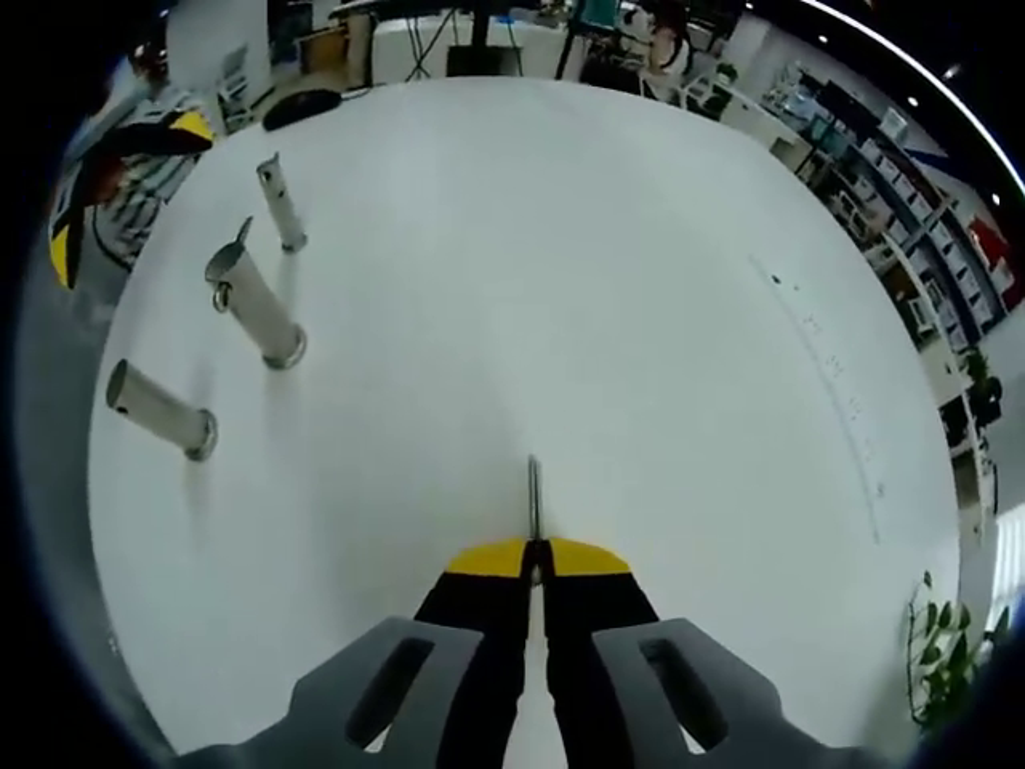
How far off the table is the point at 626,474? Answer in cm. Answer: Approximately 0.0 cm
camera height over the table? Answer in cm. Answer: Approximately 13.4 cm
